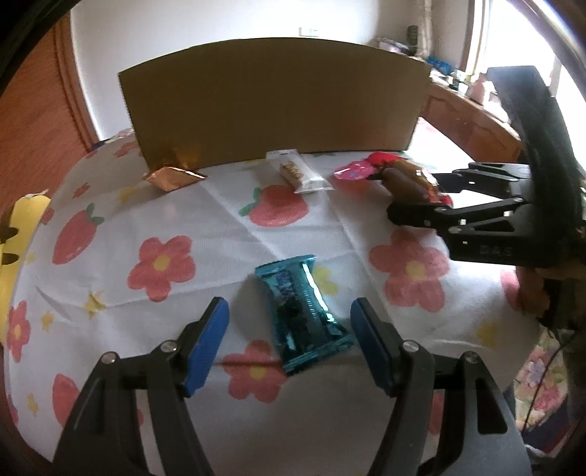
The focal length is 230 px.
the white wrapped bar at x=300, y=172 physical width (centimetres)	2.3
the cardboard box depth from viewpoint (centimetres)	16.4
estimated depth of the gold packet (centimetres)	17.2
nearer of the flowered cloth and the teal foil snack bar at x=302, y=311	teal foil snack bar
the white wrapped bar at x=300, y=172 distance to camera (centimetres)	17.9
